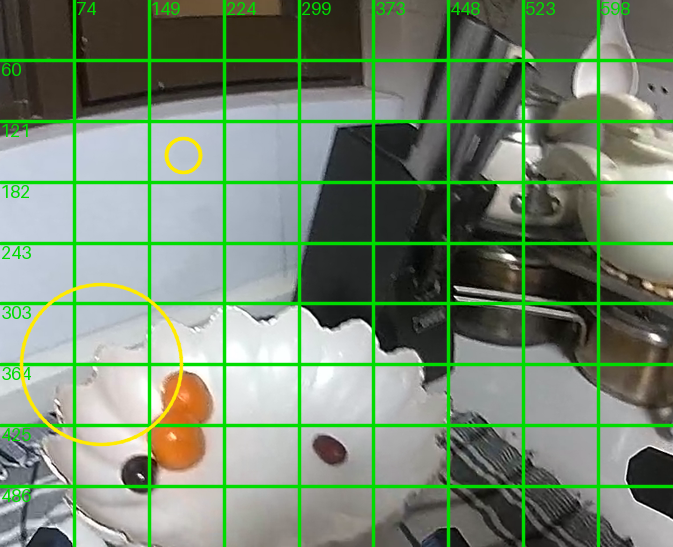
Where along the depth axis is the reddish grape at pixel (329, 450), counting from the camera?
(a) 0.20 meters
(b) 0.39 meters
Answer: b
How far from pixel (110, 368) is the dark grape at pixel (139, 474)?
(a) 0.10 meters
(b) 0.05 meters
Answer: a
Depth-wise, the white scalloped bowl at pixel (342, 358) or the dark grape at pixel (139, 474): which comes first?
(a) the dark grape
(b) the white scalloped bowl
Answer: a
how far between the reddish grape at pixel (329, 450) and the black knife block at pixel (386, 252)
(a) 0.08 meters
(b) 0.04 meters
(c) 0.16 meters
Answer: c
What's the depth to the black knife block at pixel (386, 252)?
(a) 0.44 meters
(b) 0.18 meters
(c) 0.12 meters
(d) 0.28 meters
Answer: a
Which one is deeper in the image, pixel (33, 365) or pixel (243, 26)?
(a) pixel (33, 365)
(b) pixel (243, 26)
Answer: b
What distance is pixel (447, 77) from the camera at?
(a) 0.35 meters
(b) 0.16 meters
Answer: a
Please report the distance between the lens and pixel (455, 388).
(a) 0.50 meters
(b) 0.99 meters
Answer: a
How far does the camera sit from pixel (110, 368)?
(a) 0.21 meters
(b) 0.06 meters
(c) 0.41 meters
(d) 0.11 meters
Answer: c
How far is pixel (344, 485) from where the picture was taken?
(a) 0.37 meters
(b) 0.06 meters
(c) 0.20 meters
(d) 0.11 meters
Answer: a
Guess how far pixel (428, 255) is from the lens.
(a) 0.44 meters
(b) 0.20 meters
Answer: a
